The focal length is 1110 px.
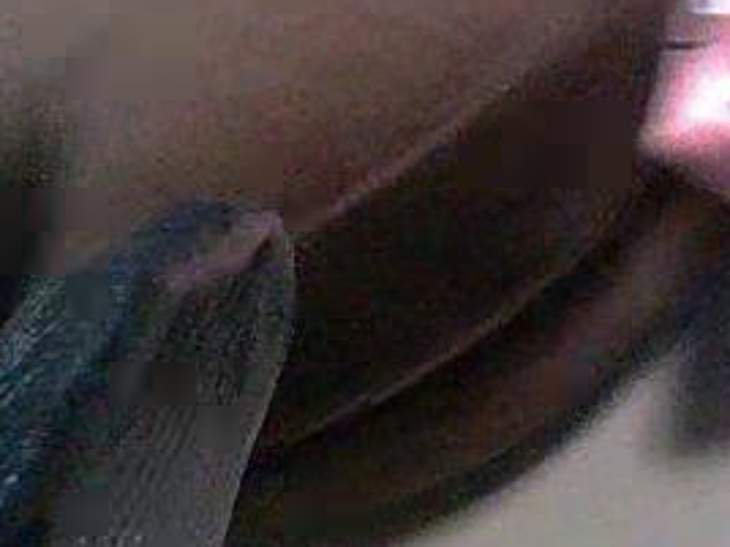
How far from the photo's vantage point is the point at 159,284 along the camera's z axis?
0.081 meters

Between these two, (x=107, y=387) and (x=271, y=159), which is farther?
(x=271, y=159)

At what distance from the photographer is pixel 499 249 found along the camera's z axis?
523 millimetres

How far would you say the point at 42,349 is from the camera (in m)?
0.075

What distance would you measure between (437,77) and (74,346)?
380 mm

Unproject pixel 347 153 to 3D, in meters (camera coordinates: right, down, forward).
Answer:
(-0.007, -0.048, 0.447)

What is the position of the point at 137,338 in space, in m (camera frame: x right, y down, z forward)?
(-0.014, 0.004, 0.076)

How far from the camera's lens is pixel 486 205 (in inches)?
19.53

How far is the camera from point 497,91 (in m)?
0.453

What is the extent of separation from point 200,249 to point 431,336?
0.465 metres

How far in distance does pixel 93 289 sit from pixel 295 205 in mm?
374

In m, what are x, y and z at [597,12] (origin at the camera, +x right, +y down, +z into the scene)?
(0.099, -0.113, 0.463)

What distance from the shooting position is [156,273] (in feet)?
0.269

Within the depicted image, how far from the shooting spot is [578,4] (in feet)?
1.499

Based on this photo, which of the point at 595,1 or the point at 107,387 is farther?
the point at 595,1

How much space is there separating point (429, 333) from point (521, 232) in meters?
0.069

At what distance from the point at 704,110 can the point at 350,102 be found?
0.139 metres

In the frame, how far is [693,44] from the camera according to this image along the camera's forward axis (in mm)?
421

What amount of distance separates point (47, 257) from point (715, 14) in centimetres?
28.5

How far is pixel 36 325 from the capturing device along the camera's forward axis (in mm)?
78
